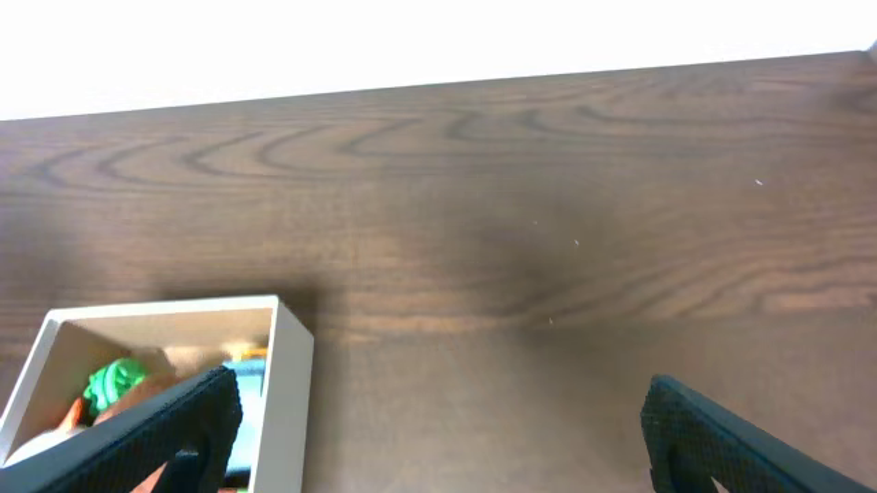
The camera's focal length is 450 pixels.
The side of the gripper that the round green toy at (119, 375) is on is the left.
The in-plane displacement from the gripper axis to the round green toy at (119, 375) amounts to 25.6 cm left and 17.4 cm down.
